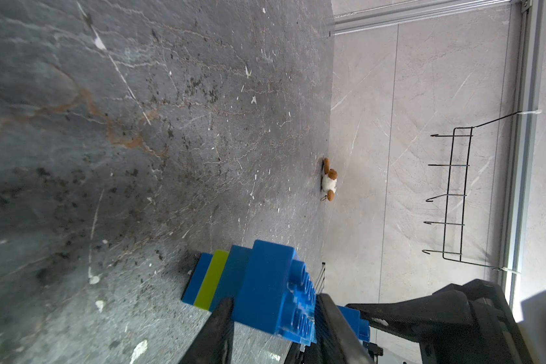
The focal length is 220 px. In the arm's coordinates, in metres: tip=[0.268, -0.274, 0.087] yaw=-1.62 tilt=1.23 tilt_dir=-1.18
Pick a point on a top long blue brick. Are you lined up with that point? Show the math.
Top long blue brick: at (268, 280)
Going straight down, the gripper lands at: (275, 310)
Gap right in the image ≈ -0.002 m
Gap up in the image ≈ 0.013 m
Image right, in the arm's axes = (cos(yaw), sin(yaw)) = (cos(-1.62), sin(-1.62)) = (-0.049, -0.999)
Image up, in the arm's axes = (-sin(yaw), cos(yaw)) = (0.999, -0.049)
Move = gap right × image right + gap up × image up = -0.002 × (-0.049, -0.999) + 0.013 × (0.999, -0.049) = (0.013, 0.001) m
Target = tip + move = (0.268, -0.274) + (0.013, 0.001) = (0.281, -0.273) m
Distance to move = √(0.013² + 0.001²) = 0.013 m
Lined up (within 0.02 m)? 0.013 < 0.02, so yes
